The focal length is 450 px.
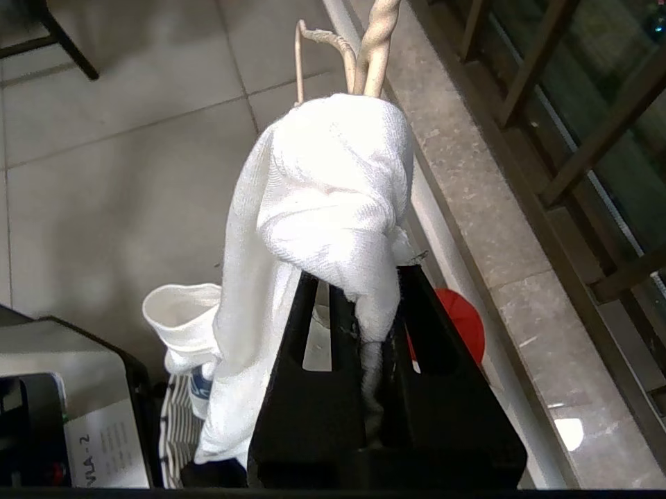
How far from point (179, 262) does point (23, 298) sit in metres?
0.362

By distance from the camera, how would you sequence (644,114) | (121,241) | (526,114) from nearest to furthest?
(644,114) → (526,114) → (121,241)

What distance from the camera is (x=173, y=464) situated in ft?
1.549

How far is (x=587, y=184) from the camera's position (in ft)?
1.766

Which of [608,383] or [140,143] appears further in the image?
[140,143]

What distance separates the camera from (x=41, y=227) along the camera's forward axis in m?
1.007

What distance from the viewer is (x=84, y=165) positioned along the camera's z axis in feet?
3.442

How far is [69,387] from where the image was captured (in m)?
0.605

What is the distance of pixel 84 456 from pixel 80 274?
51.8 cm

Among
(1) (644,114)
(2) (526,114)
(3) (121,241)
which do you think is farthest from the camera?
(3) (121,241)

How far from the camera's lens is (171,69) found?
1.121 meters

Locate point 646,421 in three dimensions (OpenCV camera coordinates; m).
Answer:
(0.349, 0.192, 0.506)

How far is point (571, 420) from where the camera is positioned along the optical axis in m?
0.543

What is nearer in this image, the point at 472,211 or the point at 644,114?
the point at 644,114

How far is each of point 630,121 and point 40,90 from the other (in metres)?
1.319

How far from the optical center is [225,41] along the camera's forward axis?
44.47 inches

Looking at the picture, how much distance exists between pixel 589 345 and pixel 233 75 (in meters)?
0.942

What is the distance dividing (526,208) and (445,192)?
11.6cm

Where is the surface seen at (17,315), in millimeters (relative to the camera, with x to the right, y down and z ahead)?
(-499, 105, 690)

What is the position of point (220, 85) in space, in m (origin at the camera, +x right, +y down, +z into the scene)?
(-0.274, -0.400, 1.083)

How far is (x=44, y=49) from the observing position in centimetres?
120.9

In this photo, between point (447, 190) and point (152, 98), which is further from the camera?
point (152, 98)

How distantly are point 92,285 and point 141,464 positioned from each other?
53.0 centimetres
